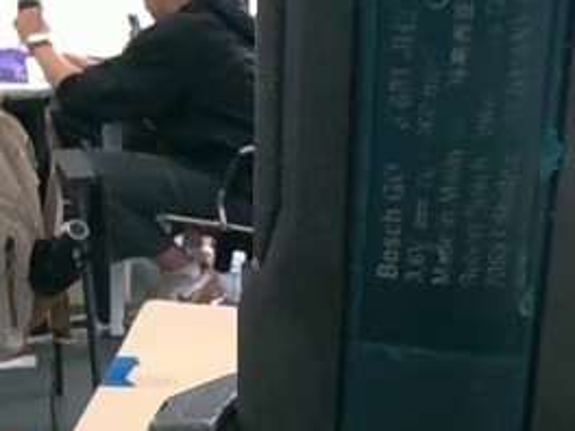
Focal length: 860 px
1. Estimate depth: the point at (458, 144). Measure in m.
Around 0.061 metres.
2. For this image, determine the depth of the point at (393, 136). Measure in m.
Approximately 0.062 metres.
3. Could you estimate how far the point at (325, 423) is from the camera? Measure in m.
It's roughly 0.068 metres from the lens.
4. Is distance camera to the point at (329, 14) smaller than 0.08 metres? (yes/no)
Yes
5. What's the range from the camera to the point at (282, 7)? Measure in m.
It's roughly 0.066 metres from the lens.
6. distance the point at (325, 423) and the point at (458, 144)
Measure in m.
They're about 0.025 metres apart.
